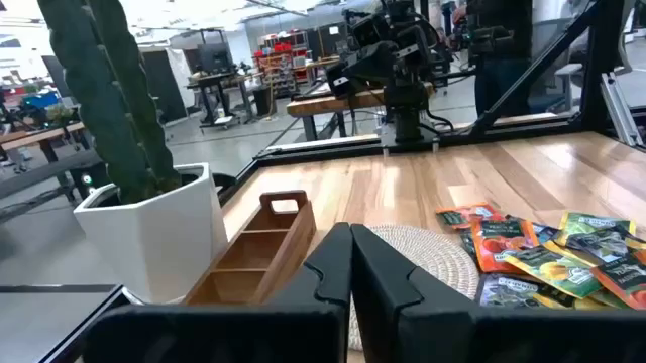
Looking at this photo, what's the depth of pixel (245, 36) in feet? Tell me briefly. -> Looks like 17.1 feet.
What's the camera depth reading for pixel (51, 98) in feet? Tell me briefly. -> Roughly 10.4 feet.
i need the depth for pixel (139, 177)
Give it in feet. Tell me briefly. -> 1.1 feet, roughly.
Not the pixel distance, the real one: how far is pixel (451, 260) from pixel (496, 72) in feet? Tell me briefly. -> 5.4 feet
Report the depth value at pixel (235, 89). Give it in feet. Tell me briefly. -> 18.1 feet from the camera.
